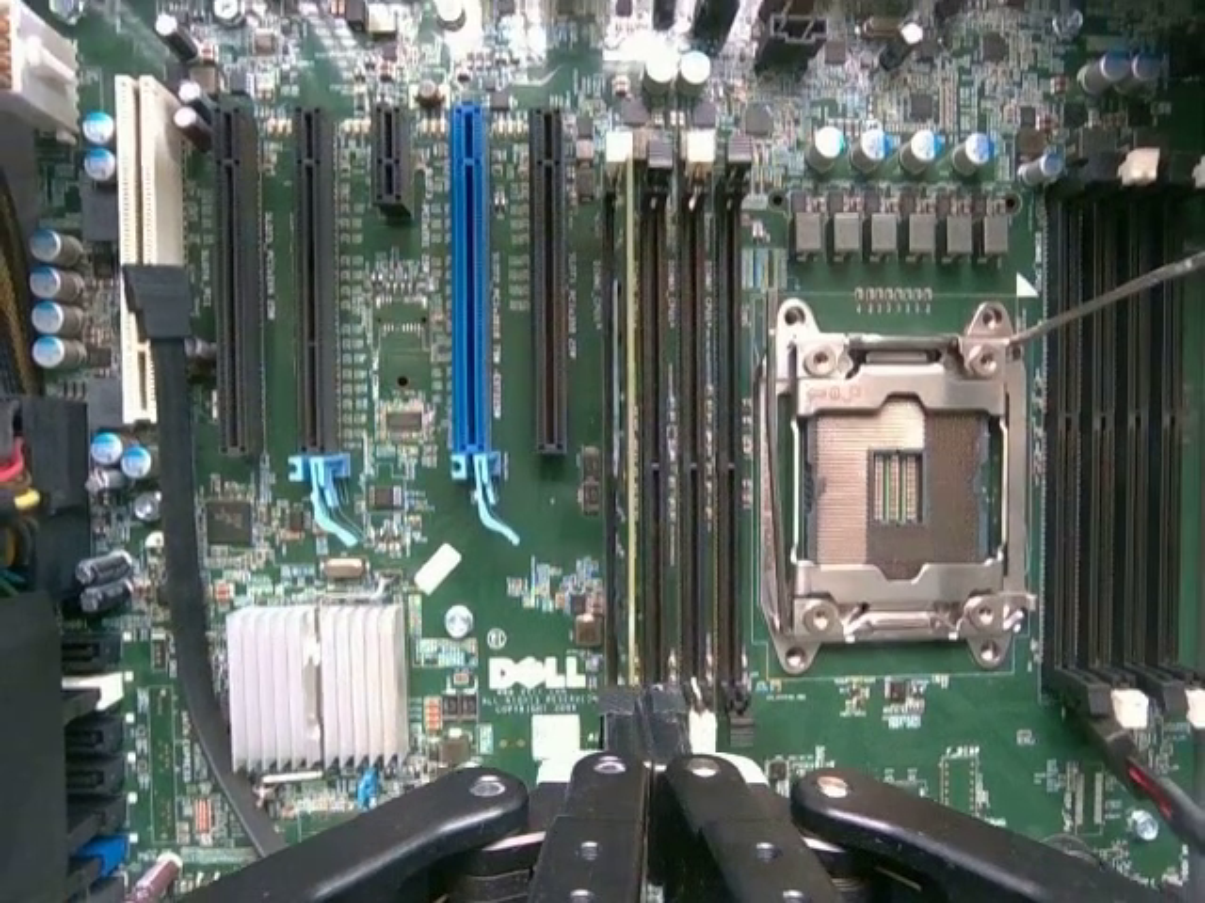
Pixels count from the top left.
If the finned silver heatsink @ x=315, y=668 and the CPU socket traded places, would the CPU socket end up to the left or right of the finned silver heatsink? Answer: left
If the CPU socket were stacked directly on top of the finned silver heatsink, which way would the CPU socket have to shift sideways in the image: right or left? Answer: left
If you slide a card upward over the picture from the bottom, which of the finned silver heatsink or the CPU socket disappears later? Answer: the CPU socket
